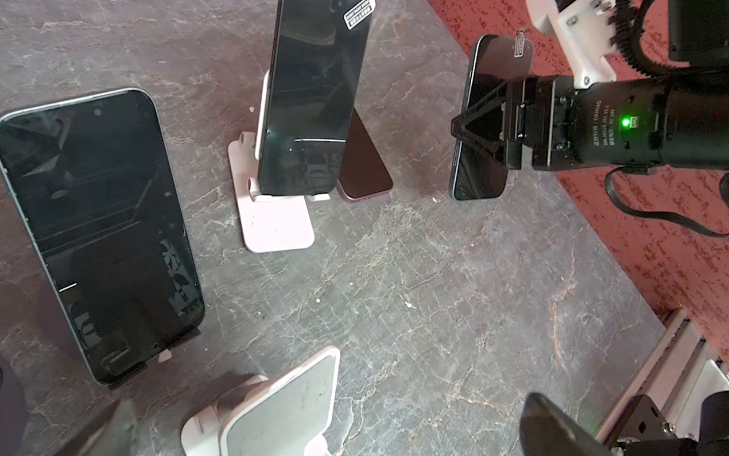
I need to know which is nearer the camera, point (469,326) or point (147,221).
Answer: point (147,221)
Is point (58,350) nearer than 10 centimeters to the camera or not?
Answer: no
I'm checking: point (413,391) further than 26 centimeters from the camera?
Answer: yes
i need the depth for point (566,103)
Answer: ~29.1 centimeters
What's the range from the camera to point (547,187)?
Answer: ~61.0 centimeters
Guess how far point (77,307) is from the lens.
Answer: ~18.7 centimeters
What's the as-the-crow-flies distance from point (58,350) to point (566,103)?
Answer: ~37.9 centimeters
